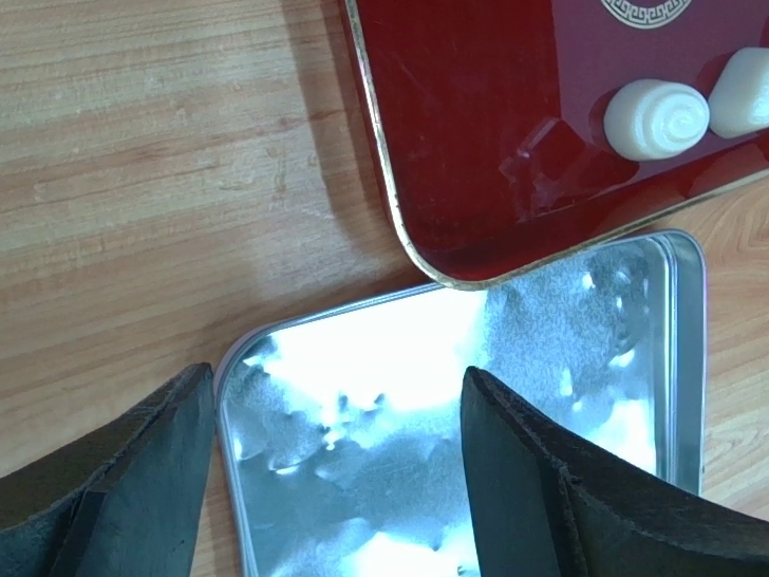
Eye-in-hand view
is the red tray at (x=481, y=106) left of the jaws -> nope
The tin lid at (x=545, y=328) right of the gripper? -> yep
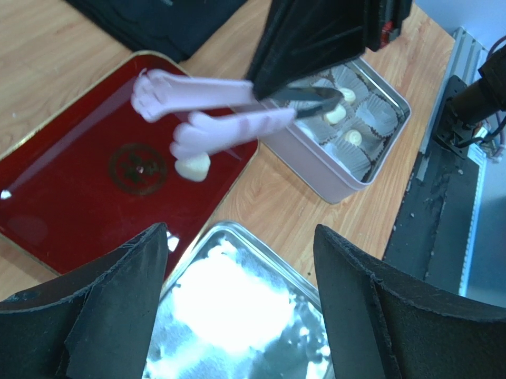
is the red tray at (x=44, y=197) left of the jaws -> yep
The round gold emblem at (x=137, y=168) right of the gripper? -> nope
